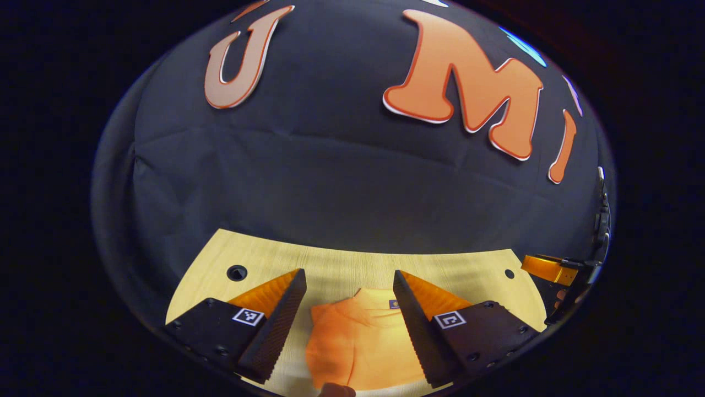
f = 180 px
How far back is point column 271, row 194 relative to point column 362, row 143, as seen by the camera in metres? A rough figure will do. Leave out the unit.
0.06
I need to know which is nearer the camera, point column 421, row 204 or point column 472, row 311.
point column 472, row 311
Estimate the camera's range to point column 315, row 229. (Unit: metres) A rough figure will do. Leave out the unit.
0.41
